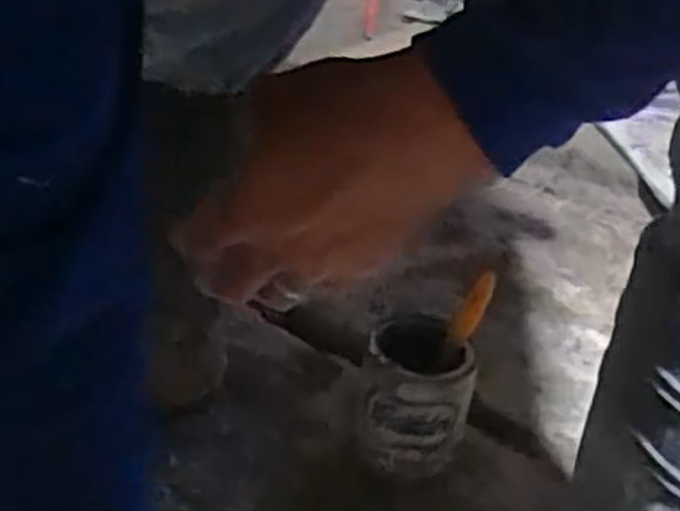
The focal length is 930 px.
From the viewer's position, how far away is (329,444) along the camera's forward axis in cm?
91.3

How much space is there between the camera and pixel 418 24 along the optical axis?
90.79 inches

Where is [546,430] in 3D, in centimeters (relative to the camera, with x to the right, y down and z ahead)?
(21.7, 18.3, 95.9)

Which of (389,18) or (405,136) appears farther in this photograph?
(389,18)

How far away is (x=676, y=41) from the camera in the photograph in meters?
0.348

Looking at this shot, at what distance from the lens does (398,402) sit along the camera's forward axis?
2.576 ft

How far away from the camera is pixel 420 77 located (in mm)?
350

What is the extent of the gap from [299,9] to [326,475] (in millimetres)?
450

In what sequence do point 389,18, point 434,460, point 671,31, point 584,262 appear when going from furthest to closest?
point 389,18 > point 584,262 > point 434,460 > point 671,31

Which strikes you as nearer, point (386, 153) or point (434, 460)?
point (386, 153)

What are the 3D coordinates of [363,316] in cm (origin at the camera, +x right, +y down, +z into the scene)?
(2.9, 7.7, 116.1)

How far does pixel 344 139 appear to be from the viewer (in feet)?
1.171

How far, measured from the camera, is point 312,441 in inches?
35.91

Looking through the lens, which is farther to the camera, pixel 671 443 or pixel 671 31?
pixel 671 443

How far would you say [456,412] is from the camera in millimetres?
820

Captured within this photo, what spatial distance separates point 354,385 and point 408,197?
60.5 centimetres

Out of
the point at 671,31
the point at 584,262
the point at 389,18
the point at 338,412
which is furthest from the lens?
the point at 389,18

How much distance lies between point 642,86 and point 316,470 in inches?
24.79

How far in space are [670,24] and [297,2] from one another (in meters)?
0.387

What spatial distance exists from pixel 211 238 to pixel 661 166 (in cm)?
119.0

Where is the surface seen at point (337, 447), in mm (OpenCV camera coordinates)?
(-3, 190, 914)

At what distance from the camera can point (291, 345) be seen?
42.14 inches

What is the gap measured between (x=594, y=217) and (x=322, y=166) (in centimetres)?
116.7
